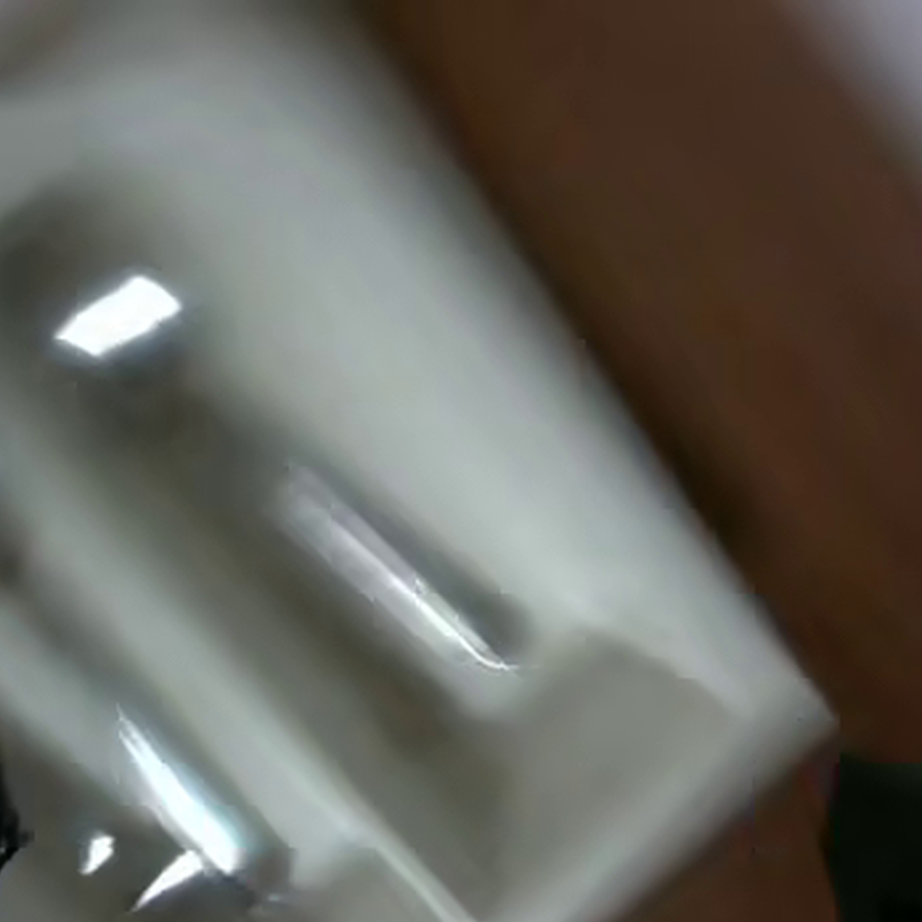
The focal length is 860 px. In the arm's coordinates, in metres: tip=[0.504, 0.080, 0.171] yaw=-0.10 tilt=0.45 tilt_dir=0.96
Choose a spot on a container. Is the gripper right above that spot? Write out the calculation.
Container: pixel (366, 451)
Spot straight below the gripper: (279, 566)
Error right in the image ~ 0.027 m
Error up in the image ~ 0.035 m
Image right, in the arm's axes = (cos(yaw), sin(yaw)) = (cos(-0.10), sin(-0.10)) = (0.995, -0.100)
Image up, in the arm's axes = (-sin(yaw), cos(yaw)) = (0.100, 0.995)
Move = error right * image right + error up * image up = 0.027 * (0.995, -0.100) + 0.035 * (0.100, 0.995) = (0.030, 0.032) m
Goal = tip + move = (0.504, 0.080) + (0.030, 0.032) = (0.534, 0.112) m
Distance to move = sqrt(0.030**2 + 0.032**2) = 0.044 m
Lined up (within 0.02 m)? 0.044 >= 0.02, so no
